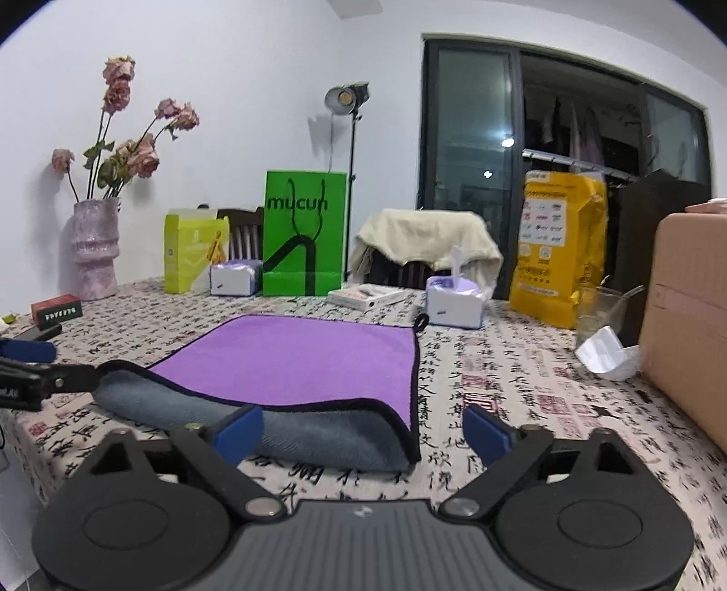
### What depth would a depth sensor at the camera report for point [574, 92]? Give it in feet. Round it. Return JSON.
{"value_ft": 7}

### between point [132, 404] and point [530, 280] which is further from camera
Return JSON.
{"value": "point [530, 280]"}

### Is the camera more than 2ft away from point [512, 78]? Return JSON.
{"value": true}

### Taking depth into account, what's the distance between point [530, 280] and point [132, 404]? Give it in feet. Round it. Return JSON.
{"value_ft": 2}

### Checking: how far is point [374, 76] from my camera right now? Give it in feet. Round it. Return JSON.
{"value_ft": 6}

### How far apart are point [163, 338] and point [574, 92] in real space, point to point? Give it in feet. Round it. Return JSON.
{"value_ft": 12}

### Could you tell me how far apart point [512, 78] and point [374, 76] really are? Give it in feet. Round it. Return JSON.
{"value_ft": 3}

